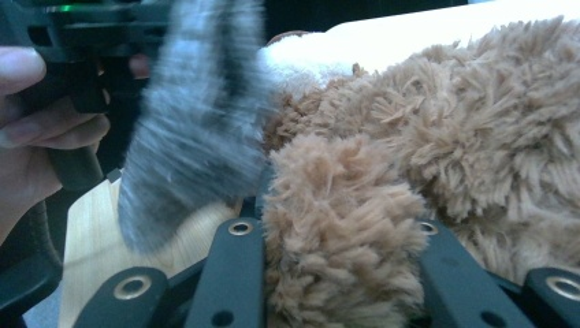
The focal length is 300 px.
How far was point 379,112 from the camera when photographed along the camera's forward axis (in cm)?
9.5

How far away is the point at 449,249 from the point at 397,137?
0.04 m

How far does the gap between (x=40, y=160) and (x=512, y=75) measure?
0.23 meters

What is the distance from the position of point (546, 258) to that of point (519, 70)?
0.05 meters

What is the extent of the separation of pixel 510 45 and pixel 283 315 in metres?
0.10

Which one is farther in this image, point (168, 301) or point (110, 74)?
point (110, 74)

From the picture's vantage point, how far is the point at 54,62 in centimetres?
12.9

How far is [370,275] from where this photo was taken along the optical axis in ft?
0.21

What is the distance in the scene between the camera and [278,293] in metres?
0.07

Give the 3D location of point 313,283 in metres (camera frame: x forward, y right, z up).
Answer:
(0.067, 0.005, -0.027)

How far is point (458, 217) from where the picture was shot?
0.265 ft

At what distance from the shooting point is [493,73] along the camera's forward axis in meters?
0.08

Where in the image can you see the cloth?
(192,123)

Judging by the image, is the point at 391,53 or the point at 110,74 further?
the point at 391,53

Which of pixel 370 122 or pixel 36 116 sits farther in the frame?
pixel 36 116

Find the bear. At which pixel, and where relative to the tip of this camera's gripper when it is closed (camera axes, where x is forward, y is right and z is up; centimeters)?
(342,231), offset (-4.4, 0.3, -0.9)

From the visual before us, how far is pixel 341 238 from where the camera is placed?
6.8 centimetres

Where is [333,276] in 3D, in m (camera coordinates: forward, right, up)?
(0.065, 0.010, -0.025)

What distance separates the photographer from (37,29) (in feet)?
0.38
